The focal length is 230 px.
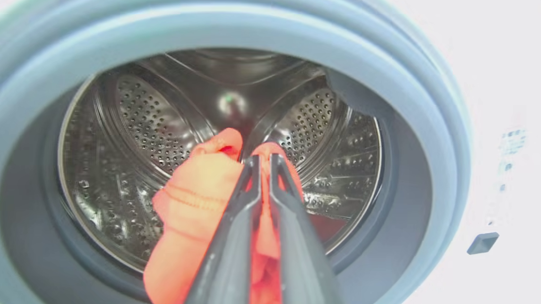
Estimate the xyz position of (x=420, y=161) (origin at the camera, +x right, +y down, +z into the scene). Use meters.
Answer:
(0.108, 0.007, 0.168)

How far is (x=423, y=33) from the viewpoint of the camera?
109mm

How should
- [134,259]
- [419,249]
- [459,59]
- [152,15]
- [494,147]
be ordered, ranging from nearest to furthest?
[152,15] → [459,59] → [494,147] → [419,249] → [134,259]

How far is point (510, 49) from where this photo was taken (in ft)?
0.377

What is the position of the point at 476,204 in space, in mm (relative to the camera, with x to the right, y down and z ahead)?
(154, 39, 171)

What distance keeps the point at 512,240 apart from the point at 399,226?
0.092m

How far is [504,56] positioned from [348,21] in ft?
0.296

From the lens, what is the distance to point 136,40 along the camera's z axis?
3.77 inches

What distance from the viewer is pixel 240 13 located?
0.096 m

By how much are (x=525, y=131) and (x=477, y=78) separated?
62 millimetres

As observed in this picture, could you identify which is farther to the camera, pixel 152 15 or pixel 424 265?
pixel 424 265

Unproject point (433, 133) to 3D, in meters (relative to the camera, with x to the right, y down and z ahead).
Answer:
(0.094, -0.010, 0.133)

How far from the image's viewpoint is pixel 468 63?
118 millimetres

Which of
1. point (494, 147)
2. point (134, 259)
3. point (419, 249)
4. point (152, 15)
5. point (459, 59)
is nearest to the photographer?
point (152, 15)

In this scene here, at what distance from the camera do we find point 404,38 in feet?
0.354

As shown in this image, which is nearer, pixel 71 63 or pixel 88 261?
pixel 71 63

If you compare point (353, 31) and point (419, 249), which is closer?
point (353, 31)

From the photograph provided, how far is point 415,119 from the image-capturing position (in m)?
0.128

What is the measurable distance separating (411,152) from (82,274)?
0.301 m

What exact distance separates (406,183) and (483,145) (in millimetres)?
68

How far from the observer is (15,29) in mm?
90

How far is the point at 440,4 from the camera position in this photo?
10.2 cm

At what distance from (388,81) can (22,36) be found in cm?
16.6
